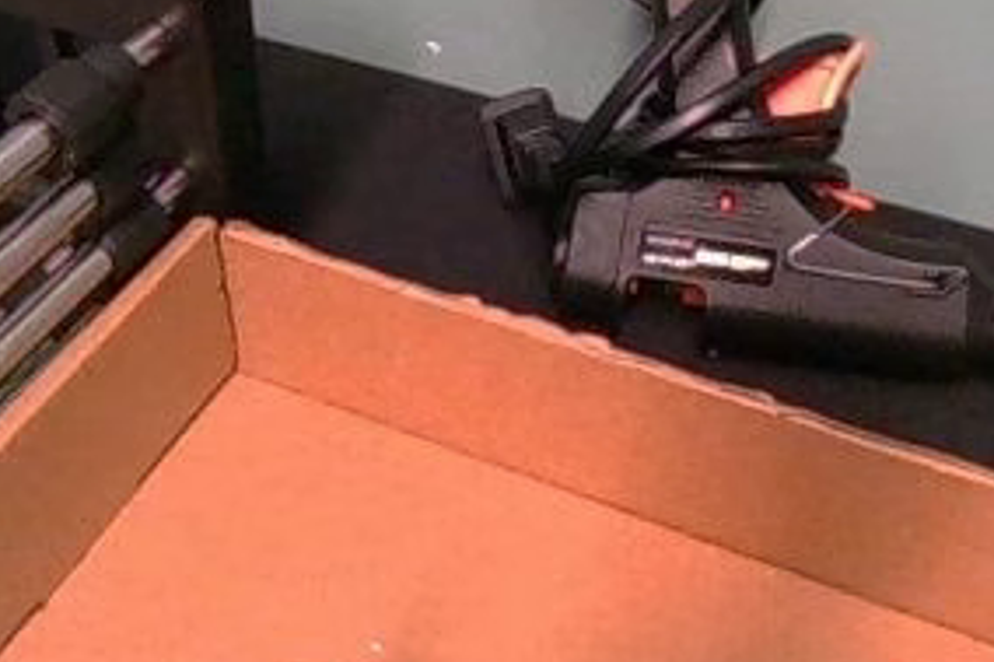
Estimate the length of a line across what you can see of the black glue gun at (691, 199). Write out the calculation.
Actual size ≈ 8.1 cm
Opposite edges: (558, 299), (860, 72)
Size in pixels = √((860 − 558)² + (299 − 72)²) = 378 px
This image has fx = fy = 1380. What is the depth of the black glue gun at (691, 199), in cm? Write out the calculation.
Distance from the camera = focal length × actual size ÷ size in pixels = 1380 × 8.1 ÷ 378 = 29.6 cm
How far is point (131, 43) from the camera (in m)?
0.239
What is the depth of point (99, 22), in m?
0.254
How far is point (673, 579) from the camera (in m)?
0.258
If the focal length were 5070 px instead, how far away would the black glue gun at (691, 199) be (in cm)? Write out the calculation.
Distance from the camera = focal length × actual size ÷ size in pixels = 5070 × 8.1 ÷ 378 = 108.6 cm
